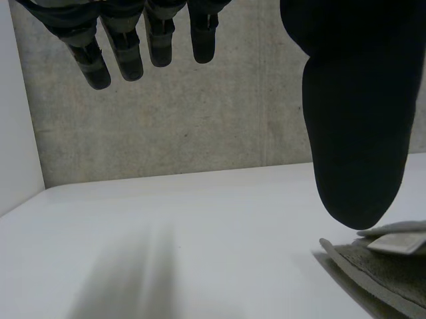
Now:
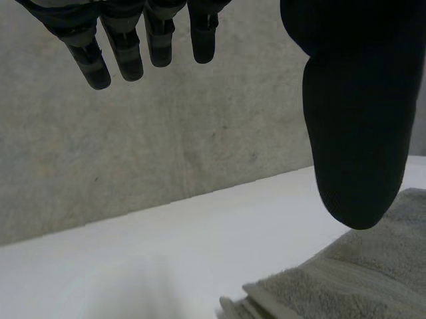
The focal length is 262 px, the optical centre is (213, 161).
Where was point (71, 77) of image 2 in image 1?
[178, 38]
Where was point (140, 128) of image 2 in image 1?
[231, 93]
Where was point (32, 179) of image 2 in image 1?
[135, 127]
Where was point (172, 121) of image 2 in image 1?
[261, 90]
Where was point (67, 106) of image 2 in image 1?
[171, 65]
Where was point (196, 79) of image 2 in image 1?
[290, 49]
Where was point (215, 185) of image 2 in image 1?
[292, 158]
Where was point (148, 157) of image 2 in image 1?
[234, 121]
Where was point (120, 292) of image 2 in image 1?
[216, 225]
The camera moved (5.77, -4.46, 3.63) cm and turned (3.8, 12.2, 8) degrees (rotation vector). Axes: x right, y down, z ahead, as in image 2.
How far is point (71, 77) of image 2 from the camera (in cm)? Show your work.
Same point in image 1: (178, 38)
Lens distortion: small
Without the rotation = (178, 38) rotated by (-3.8, -12.2, -8) degrees = (104, 62)
Parallax in x = 104 - 71 = 33 px
Pixels from centre = 104 - 213 = -109 px
Depth = (focal length * move right - pixels from centre * move ahead) / parallax = (262 * 5.77 - (-109) * 3.63) / 33 = (1511.74 - (-395.67)) / 33 = 1907.41 / 33 = 57.8 cm
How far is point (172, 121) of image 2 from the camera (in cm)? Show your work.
Same point in image 1: (261, 90)
Lens distortion: small
Without the rotation = (261, 90) rotated by (-3.8, -12.2, -8) degrees = (196, 107)
Parallax in x = 196 - 172 = 24 px
Pixels from centre = 196 - 213 = -17 px
Depth = (focal length * move right - pixels from centre * move ahead) / parallax = (262 * 5.77 - (-17) * 3.63) / 24 = (1511.74 - (-61.71)) / 24 = 1573.45 / 24 = 65.6 cm
